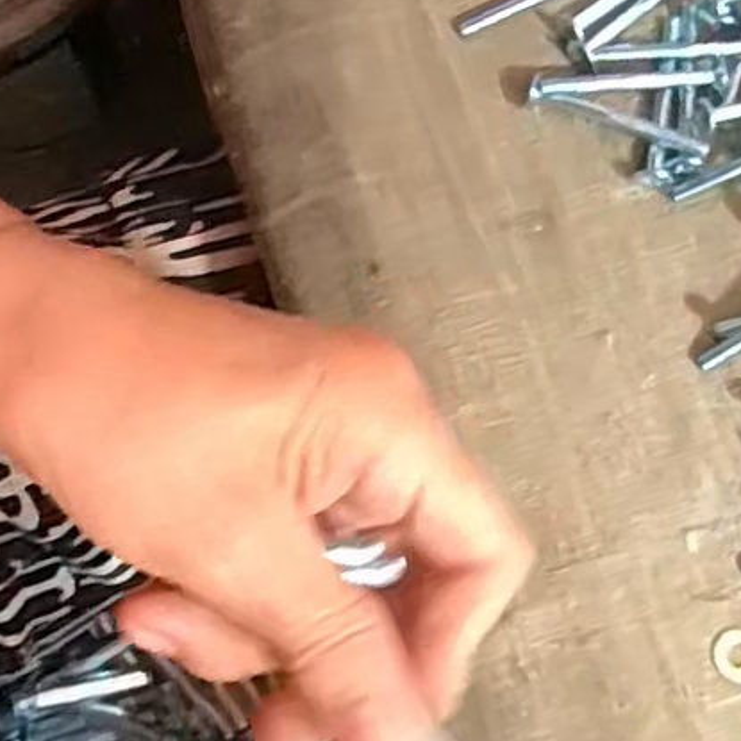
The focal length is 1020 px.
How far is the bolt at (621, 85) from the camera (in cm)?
30.9
